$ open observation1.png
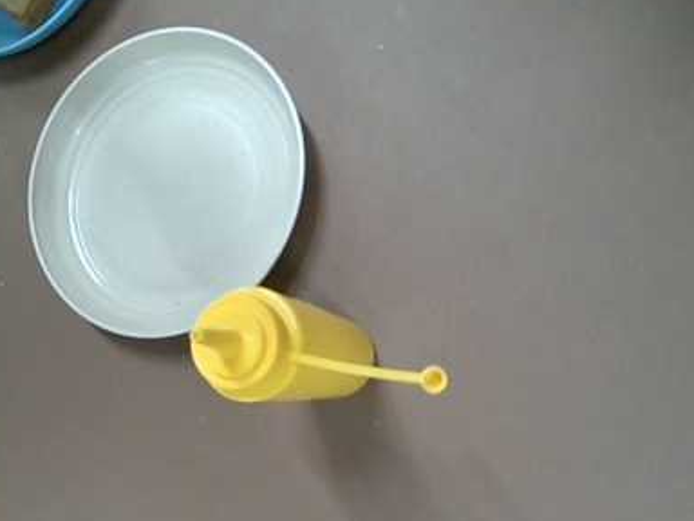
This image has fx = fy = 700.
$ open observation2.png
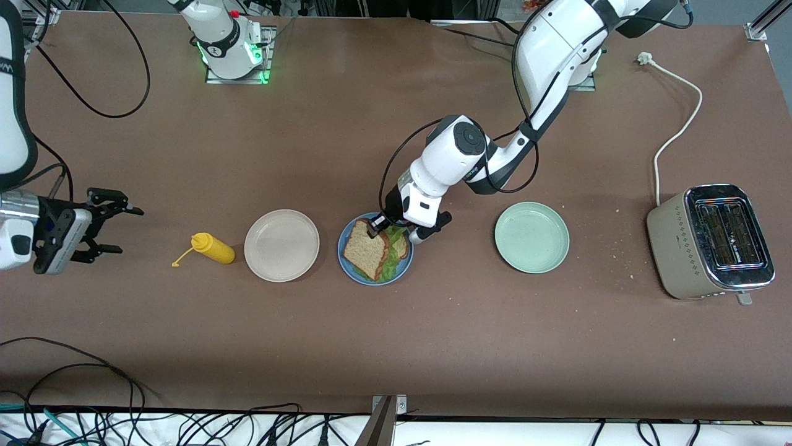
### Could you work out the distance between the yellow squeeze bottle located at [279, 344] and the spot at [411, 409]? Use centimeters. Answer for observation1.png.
14.9

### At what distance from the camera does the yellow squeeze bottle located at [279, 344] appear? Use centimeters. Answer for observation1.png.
27.0

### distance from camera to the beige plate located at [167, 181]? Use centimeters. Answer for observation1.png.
46.0

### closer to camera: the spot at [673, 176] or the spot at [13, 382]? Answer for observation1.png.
spot at [673, 176]

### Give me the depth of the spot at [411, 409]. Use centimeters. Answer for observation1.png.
39.4

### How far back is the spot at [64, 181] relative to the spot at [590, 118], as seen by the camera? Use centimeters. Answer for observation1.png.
7.3

